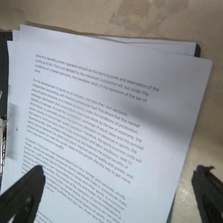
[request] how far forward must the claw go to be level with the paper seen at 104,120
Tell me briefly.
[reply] The gripper's remaining advance to be level with the paper seen at 104,120 is 0.065 m.
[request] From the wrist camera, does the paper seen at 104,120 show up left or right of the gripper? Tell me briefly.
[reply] For alignment with the paper seen at 104,120, the direction of travel is left.
